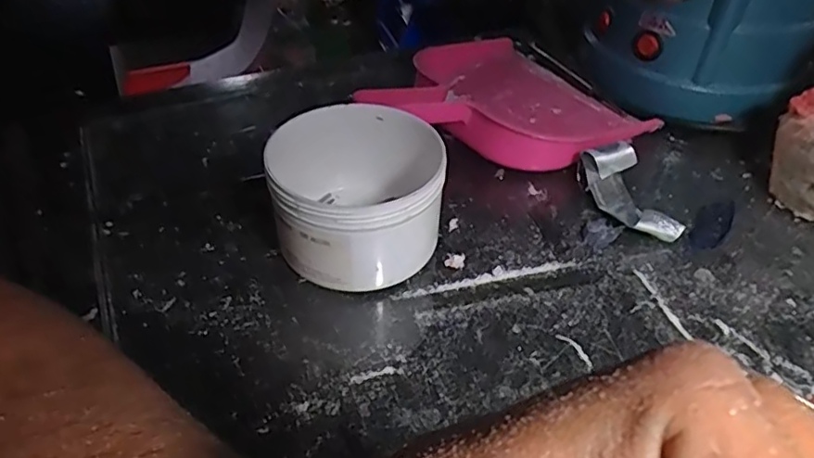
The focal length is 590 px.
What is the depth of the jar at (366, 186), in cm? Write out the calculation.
Opposite edges: (354, 103), (354, 292)
Actual size ≈ 10.1 cm
Size in pixels = 292 − 103 = 189 px
Depth = focal length × actual size ÷ size in pixels = 590 × 10.1 ÷ 189 = 31.5 cm
